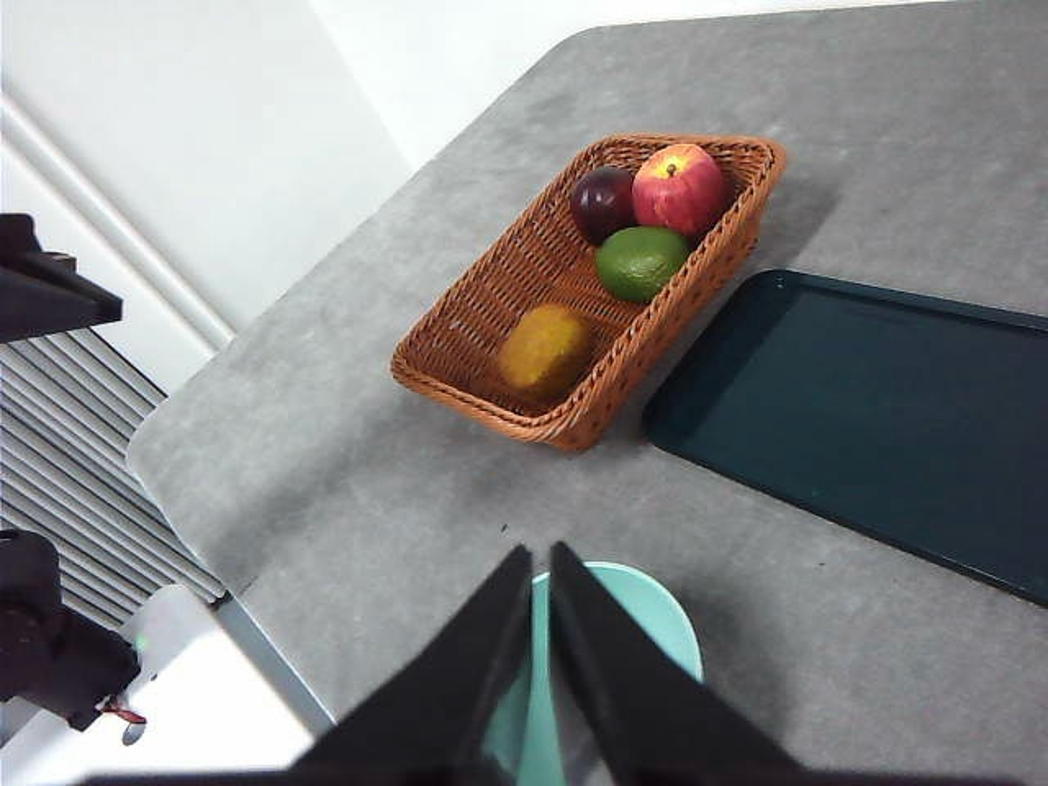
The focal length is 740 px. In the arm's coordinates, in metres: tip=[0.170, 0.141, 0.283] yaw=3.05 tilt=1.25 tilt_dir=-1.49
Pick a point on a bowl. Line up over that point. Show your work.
Bowl: pixel (672, 623)
Spot straight below the gripper: below the picture
Error right in the picture ≈ -0.032 m
Error up in the picture ≈ 0.111 m
Picture right, in the arm's axes = (cos(yaw), sin(yaw)) = (cos(3.05), sin(3.05)) = (-0.996, 0.091)
Picture up, in the arm's axes = (-sin(yaw), cos(yaw)) = (-0.091, -0.996)
Move = error right × picture right + error up × picture up = -0.032 × (-0.996, 0.091) + 0.111 × (-0.091, -0.996) = (0.022, -0.113) m
New position = tip + move = (0.170, 0.141) + (0.022, -0.113) = (0.192, 0.028) m
Length of the move = √(0.022² + (-0.113)²) = 0.115 m
Already lined up (within 0.02 m)? 0.115 ≥ 0.02, so no
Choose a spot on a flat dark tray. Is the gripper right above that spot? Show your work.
Flat dark tray: pixel (867, 410)
Spot straight below the gripper: below the picture
Error right in the picture ≈ 0.089 m
Error up in the picture ≈ 0.237 m
Picture right, in the arm's axes = (cos(yaw), sin(yaw)) = (cos(3.05), sin(3.05)) = (-0.996, 0.091)
Picture up, in the arm's axes = (-sin(yaw), cos(yaw)) = (-0.091, -0.996)
Move = error right × picture right + error up × picture up = 0.089 × (-0.996, 0.091) + 0.237 × (-0.091, -0.996) = (-0.110, -0.228) m
New position = tip + move = (0.170, 0.141) + (-0.110, -0.228) = (0.060, -0.087) m
Length of the move = √((-0.110)² + (-0.228)²) = 0.253 m
Lined up (within 0.02 m)? 0.253 ≥ 0.02, so no
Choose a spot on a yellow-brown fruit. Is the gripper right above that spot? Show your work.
Yellow-brown fruit: pixel (547, 349)
Spot straight below the gripper: below the picture
Error right in the picture ≈ -0.085 m
Error up in the picture ≈ 0.316 m
Picture right, in the arm's axes = (cos(yaw), sin(yaw)) = (cos(3.05), sin(3.05)) = (-0.996, 0.091)
Picture up, in the arm's axes = (-sin(yaw), cos(yaw)) = (-0.091, -0.996)
Move = error right × picture right + error up × picture up = -0.085 × (-0.996, 0.091) + 0.316 × (-0.091, -0.996) = (0.056, -0.322) m
New position = tip + move = (0.170, 0.141) + (0.056, -0.322) = (0.226, -0.181) m
Length of the move = √(0.056² + (-0.322)²) = 0.327 m
Lined up (within 0.02 m)? 0.327 ≥ 0.02, so no
